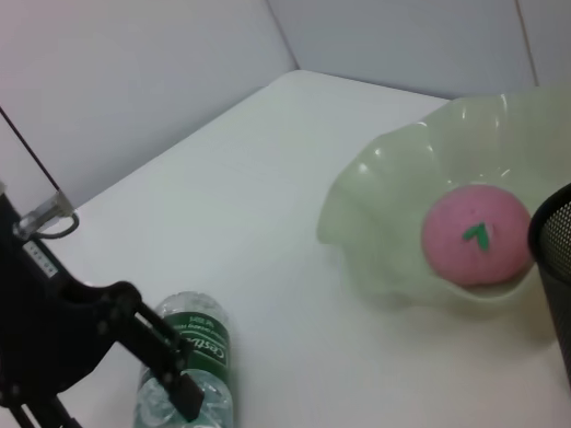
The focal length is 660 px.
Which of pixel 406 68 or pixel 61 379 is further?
pixel 406 68

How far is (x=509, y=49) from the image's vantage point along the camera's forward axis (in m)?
0.56

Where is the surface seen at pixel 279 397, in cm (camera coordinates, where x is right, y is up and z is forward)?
(-0.4, -11.8, 42.8)

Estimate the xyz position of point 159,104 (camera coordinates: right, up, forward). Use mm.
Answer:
(-165, 143, 863)

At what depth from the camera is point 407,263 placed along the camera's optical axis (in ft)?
1.55

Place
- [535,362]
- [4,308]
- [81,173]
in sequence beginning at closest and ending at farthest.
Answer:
1. [4,308]
2. [535,362]
3. [81,173]

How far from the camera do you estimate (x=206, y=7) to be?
0.84 m

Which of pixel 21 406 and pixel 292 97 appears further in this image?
pixel 292 97

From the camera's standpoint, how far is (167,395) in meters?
0.38

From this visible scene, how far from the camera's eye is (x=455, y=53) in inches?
24.17

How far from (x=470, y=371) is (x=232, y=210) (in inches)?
12.96

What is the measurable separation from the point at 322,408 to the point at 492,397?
0.331ft

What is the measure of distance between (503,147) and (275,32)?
0.46 meters

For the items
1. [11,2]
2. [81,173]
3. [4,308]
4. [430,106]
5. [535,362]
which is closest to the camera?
[4,308]

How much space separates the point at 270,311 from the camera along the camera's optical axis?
50.3 cm

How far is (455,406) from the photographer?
1.210 ft

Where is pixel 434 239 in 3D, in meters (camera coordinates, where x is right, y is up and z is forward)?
(0.094, -0.016, 0.419)

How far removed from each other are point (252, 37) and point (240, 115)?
110mm

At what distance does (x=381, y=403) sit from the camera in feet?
1.28

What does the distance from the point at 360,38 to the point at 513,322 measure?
0.42m

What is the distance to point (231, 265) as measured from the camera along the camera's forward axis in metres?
0.58

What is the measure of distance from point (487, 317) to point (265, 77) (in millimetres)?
576
